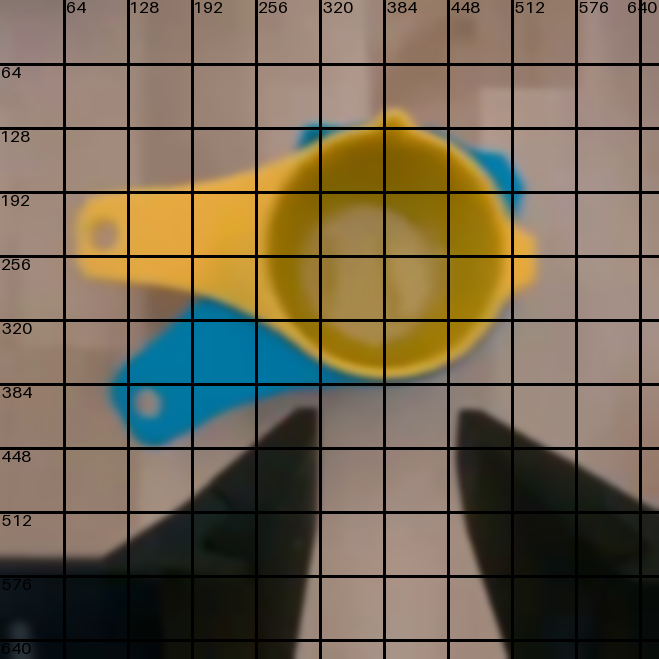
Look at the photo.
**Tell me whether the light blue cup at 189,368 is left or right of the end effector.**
left

